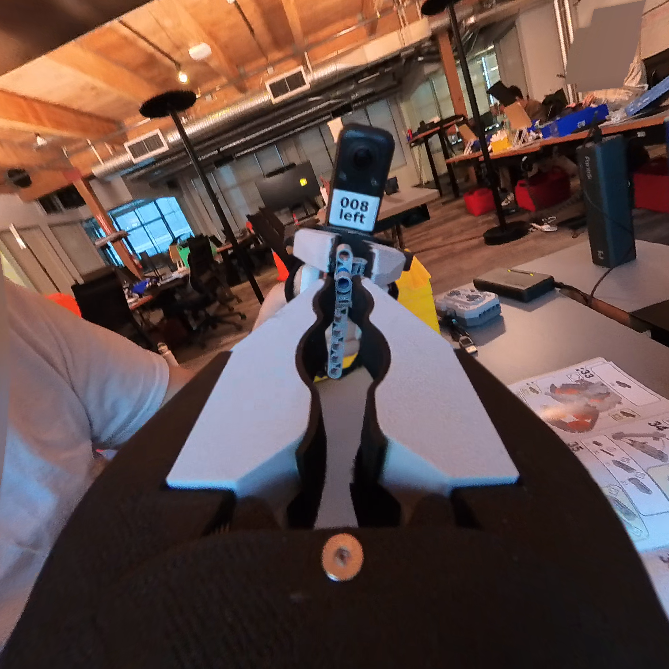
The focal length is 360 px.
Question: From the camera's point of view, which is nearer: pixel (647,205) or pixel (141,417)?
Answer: Looking at pixel (647,205) and pixel (141,417), the camera sits closer to pixel (141,417).

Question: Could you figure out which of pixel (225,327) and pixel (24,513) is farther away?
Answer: Measured from the camera, the farther of pixel (225,327) and pixel (24,513) is pixel (225,327).

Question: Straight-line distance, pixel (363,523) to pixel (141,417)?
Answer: The distance of pixel (363,523) from pixel (141,417) is about 260 mm.

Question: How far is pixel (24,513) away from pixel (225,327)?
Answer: The distance from pixel (24,513) to pixel (225,327) is 3872 mm.

